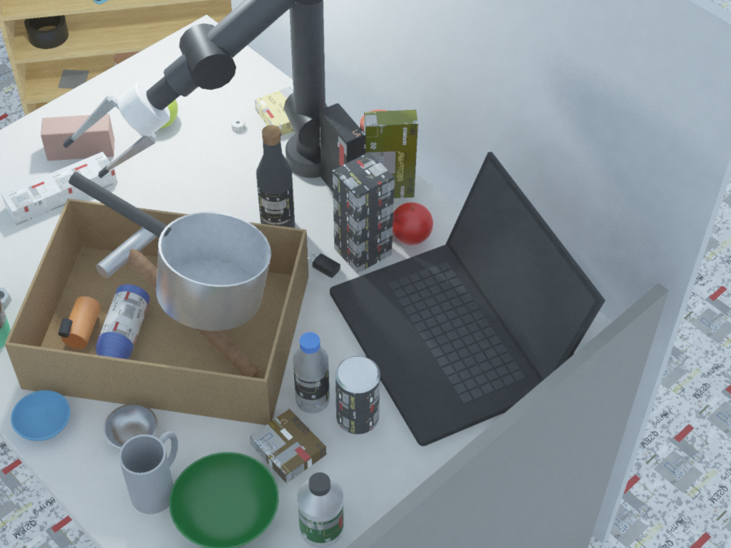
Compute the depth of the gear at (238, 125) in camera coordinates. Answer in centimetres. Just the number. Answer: 231
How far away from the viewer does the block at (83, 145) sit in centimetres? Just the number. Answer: 224
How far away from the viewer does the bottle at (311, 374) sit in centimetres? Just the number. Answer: 185
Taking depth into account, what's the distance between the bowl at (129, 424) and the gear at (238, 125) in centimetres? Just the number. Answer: 66
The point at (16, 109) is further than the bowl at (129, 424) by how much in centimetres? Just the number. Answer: 157
